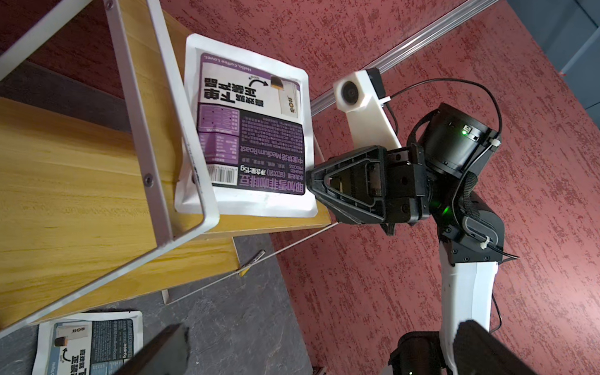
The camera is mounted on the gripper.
The range from the camera to point (90, 145) is 338 mm.
Depth comparison of point (219, 90) and point (449, 369): the farther is point (449, 369).
Of point (251, 150) and point (327, 269), the one with the larger depth is point (327, 269).
Point (22, 113) appears at a camera distance of 291 mm.
The distance of point (97, 330) from point (22, 113) is about 275 mm.
Along the camera's viewing axis, point (97, 330) is 408 mm out.
